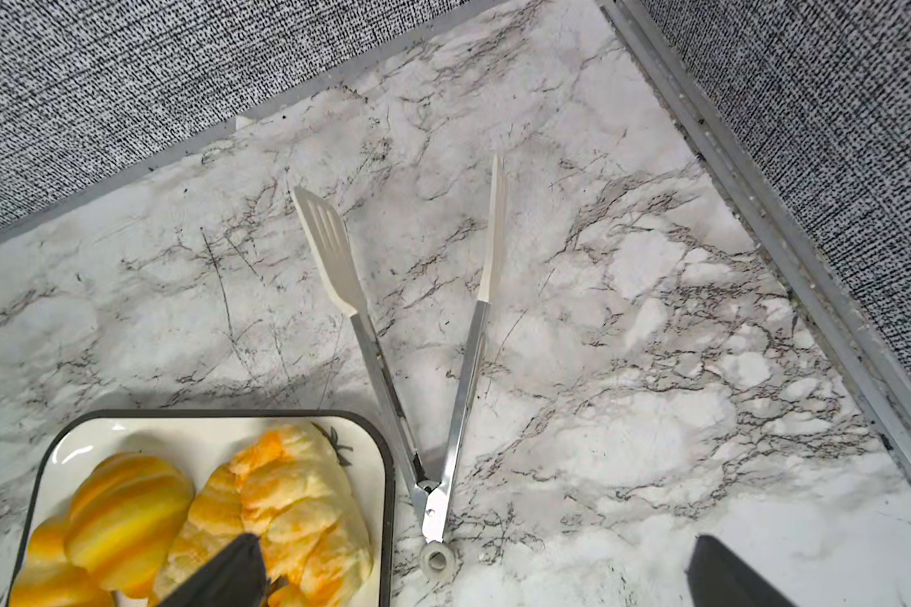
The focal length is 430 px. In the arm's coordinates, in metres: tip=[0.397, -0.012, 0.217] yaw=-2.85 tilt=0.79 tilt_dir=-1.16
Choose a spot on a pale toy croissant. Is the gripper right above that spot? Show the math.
Pale toy croissant: pixel (299, 506)
Where the gripper would land: (511, 498)
Offset right in the image: about -0.125 m
Offset up in the image: about -0.002 m
Image right, in the arm's axes = (cos(yaw), sin(yaw)) = (cos(-2.85), sin(-2.85)) = (-0.958, -0.287)
Image up, in the arm's axes = (-sin(yaw), cos(yaw)) = (0.287, -0.958)
Move = offset right * image right + offset up * image up = -0.125 * (-0.958, -0.287) + (-0.002) * (0.287, -0.958) = (0.119, 0.038) m
Goal = tip + move = (0.397, -0.012) + (0.119, 0.038) = (0.516, 0.026) m
Length of the move = sqrt(0.119^2 + 0.038^2) = 0.125 m
Lined up (within 0.02 m)? 0.125 >= 0.02, so no
